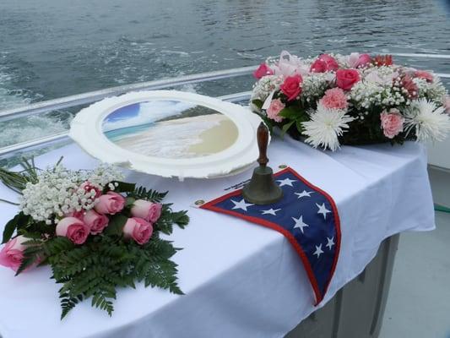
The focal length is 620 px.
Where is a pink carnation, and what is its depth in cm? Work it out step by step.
Pixel: (334, 99)
Edges: (320, 99), (346, 100)
Size in the image = √((346 - 320)² + (100 - 99)²) = 26 px
True size ≈ 6.3 cm
Distance from the camera = focal length · true size / size in the image = 620 · 6.3 / 26 = 150.2 cm
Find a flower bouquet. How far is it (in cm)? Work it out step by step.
Pixel: (351, 100)
Edges: (253, 90), (449, 109)
Size in the image = √((449 - 253)² + (109 - 90)²) = 197 px
True size ≈ 49.0 cm
Distance from the camera = focal length · true size / size in the image = 620 · 49.0 / 197 = 154.2 cm
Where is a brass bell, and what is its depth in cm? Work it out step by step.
Pixel: (262, 176)
Edges: (262, 122), (262, 204)
Size in the image = 204 - 122 = 82 px
True size ≈ 17.4 cm
Distance from the camera = focal length · true size / size in the image = 620 · 17.4 / 82 = 131.6 cm
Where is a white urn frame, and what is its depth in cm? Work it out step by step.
Pixel: (169, 166)
Edges: (71, 129), (257, 144)
Size in the image = √((257 - 71)² + (144 - 129)²) = 187 px
True size ≈ 42.9 cm
Distance from the camera = focal length · true size / size in the image = 620 · 42.9 / 187 = 142.2 cm
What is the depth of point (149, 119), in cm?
159.8
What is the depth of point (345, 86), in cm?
153.8
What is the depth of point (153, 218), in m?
1.22
